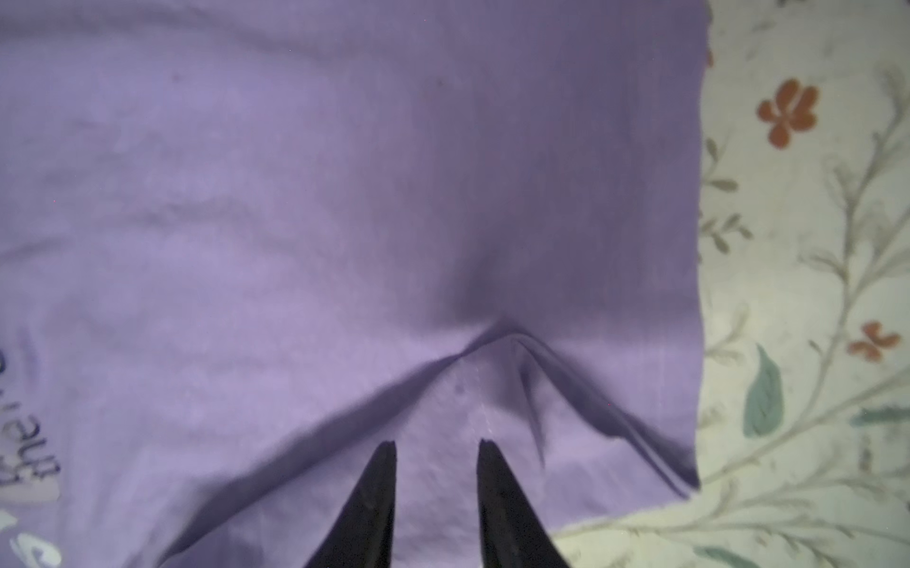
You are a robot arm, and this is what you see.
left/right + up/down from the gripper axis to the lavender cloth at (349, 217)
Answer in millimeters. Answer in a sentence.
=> The in-plane displacement from the gripper axis to the lavender cloth at (349, 217) amounts to 32 mm left and 52 mm up.
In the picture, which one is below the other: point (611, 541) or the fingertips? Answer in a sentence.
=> Point (611, 541) appears below the fingertips in the picture.
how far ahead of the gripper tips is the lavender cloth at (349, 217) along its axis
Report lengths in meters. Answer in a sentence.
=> Measured along the approach axis, the fingertips are short of the lavender cloth at (349, 217) by 0.055 m.
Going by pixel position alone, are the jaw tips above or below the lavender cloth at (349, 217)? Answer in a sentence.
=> In the photo, the jaw tips are below the lavender cloth at (349, 217).
